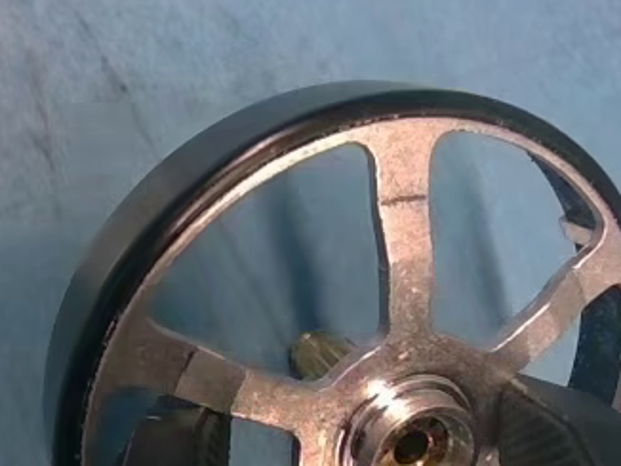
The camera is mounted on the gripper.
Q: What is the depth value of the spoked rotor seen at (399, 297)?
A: 9.1 cm
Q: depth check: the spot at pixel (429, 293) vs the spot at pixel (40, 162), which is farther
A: the spot at pixel (40, 162)
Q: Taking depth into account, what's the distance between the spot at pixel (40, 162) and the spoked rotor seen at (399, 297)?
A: 6.2 cm
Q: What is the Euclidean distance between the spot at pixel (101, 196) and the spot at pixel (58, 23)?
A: 2.7 cm
